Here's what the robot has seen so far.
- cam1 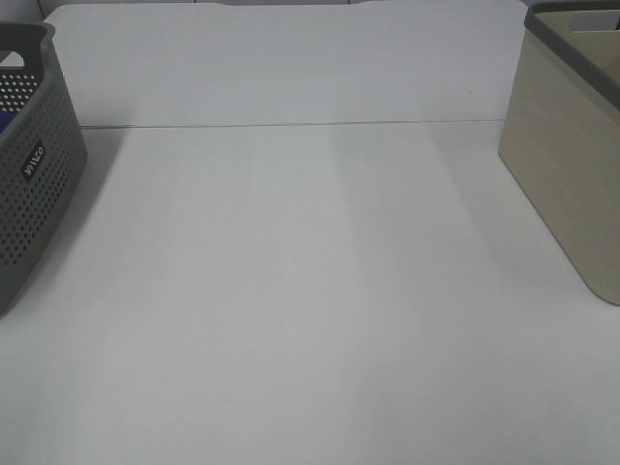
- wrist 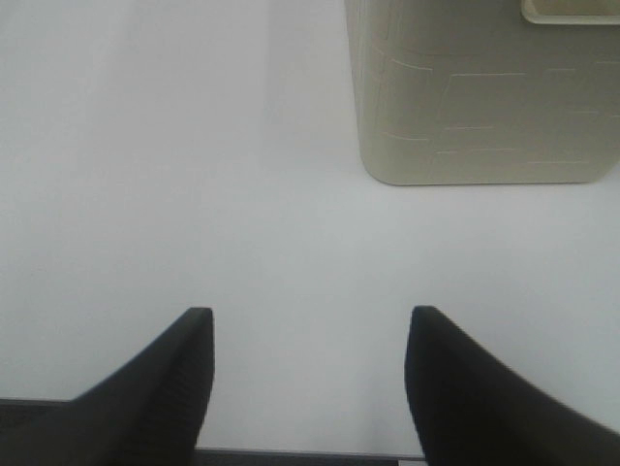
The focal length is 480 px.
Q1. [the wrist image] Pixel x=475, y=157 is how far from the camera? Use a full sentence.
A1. By my estimate, pixel x=475, y=157 is 37.0 cm from the camera.

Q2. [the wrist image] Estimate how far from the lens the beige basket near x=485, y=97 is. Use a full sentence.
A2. The depth at the beige basket near x=485, y=97 is 31.3 cm.

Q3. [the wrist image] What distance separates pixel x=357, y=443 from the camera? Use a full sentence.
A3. Pixel x=357, y=443 lies at roughly 29.8 cm from the camera.

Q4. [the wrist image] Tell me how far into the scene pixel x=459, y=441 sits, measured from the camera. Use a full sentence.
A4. From the lens, pixel x=459, y=441 is about 8.8 cm away.

